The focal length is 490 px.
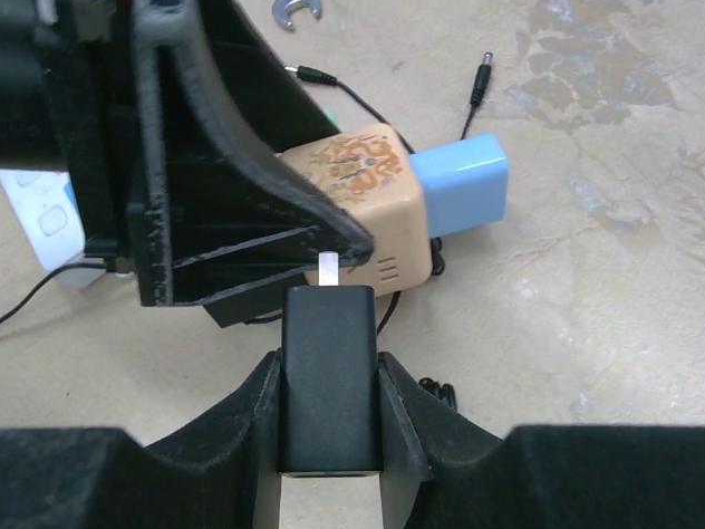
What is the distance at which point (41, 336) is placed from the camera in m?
0.280

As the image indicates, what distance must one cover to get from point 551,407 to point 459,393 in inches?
1.71

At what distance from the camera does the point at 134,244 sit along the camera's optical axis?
0.134 metres

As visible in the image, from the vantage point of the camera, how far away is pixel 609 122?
278 millimetres

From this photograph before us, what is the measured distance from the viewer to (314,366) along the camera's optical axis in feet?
0.403

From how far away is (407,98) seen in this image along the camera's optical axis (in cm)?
30.2

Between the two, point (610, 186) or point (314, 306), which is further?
point (610, 186)

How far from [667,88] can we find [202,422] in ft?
1.022

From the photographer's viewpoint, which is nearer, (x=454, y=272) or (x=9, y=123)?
(x=9, y=123)

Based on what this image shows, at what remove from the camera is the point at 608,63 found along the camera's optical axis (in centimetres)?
29.2

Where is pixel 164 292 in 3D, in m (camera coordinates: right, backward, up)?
(-0.060, -0.153, -0.009)

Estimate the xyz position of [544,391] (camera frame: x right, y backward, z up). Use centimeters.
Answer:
(9.2, -23.4, -6.1)

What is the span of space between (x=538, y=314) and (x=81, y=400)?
0.251 m

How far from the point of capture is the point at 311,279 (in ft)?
0.675

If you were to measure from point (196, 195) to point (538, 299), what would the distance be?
0.592ft

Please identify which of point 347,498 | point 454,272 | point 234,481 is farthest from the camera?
point 454,272

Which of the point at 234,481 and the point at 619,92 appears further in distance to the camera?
the point at 619,92

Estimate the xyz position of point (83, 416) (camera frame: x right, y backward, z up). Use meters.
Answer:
(-0.149, -0.260, -0.084)

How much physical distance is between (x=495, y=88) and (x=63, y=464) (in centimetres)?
30.8

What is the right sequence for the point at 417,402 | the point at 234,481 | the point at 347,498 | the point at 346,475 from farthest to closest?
1. the point at 347,498
2. the point at 346,475
3. the point at 417,402
4. the point at 234,481

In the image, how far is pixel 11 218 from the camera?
1.025 ft

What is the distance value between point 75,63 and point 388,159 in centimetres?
12.3

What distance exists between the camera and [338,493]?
0.756 feet
